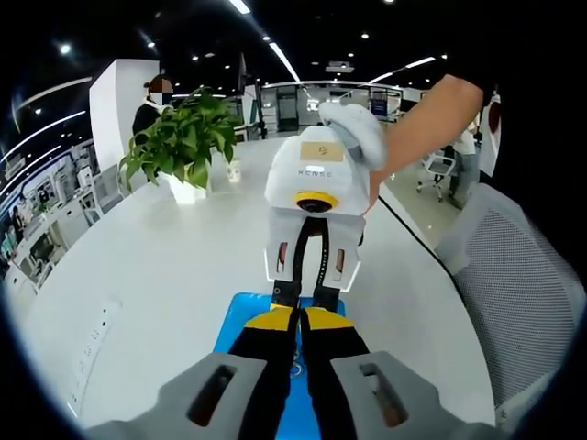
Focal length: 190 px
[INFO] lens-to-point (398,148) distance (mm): 206
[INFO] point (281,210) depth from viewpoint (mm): 168
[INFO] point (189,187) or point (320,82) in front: point (189,187)
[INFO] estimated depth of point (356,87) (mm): 4711
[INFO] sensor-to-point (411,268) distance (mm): 274
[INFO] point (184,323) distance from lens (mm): 212
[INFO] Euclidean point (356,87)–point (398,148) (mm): 6251
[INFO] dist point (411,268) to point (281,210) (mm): 246
